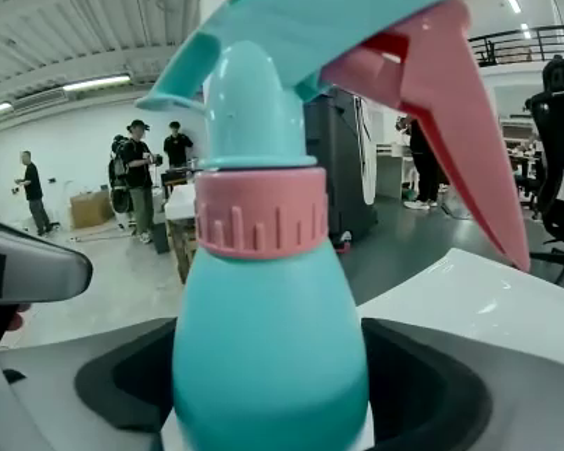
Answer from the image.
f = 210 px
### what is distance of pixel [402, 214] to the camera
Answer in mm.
1984 millimetres.

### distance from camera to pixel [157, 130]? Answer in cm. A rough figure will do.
382 centimetres.

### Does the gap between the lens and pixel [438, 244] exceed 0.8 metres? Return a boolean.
True

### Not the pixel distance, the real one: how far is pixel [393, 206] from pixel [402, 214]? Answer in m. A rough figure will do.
0.32 metres.

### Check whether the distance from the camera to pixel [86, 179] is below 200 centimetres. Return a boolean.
False

